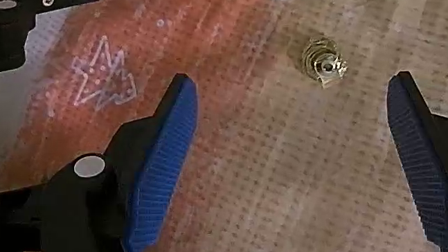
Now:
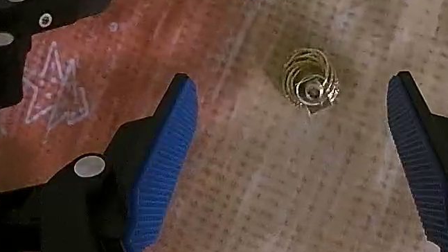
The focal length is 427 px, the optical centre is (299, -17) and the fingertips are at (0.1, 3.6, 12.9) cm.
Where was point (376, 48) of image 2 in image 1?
[374, 37]
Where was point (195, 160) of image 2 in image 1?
[230, 126]
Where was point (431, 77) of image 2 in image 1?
[417, 57]
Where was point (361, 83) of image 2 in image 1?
[363, 62]
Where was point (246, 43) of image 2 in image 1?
[272, 34]
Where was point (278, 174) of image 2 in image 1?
[297, 134]
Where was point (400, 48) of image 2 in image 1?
[393, 36]
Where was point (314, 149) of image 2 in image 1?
[326, 114]
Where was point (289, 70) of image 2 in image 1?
[307, 53]
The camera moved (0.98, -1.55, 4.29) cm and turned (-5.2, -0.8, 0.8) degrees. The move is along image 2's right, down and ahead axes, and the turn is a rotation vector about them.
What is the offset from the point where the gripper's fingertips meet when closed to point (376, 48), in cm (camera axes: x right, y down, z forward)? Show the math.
Same point in image 1: (374, 37)
Lens distortion: small
With the camera's turn undone = (374, 37) rotated by (5.2, 0.8, -0.8) degrees = (380, -3)
Disparity in y = -3 - 48 = -51 px
Pixels from centre = -3 - (-17) = 14 px
Depth = (focal length * move down - pixels from centre * move ahead) / disparity = (427 * (-1.55) - 14 * 4.29) / (-51) = (-661.85 - 60.06) / (-51) = -721.91 / (-51) = 14.2 cm
Right of the camera = (x - centre x) * depth / focal length = (376 - 299) * 14.2 / 427 = 2.6 cm
Down from the camera = (y - centre y) * depth / focal length = (48 - (-17)) * 14.2 / 427 = 2.2 cm
Offset = (right, down, depth) - fingertips = (2.6, 2.2, 14.2) - (0.1, 3.6, 12.9) = (2.5, -1.4, 1.3) cm
Between the fingers? no
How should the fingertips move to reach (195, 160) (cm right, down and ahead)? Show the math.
Same point in image 1: (230, 126)
Lens distortion: too large to triangulate
Estimated depth ~ 13.3 cm
Right of the camera ~ -3.5 cm
Down from the camera ~ 6.0 cm
Offset = (right, down, depth) - fingertips = (-3.5, 6.0, 13.3) - (0.1, 3.6, 12.9) = (-3.6, 2.4, 0.4) cm
Between the fingers? no
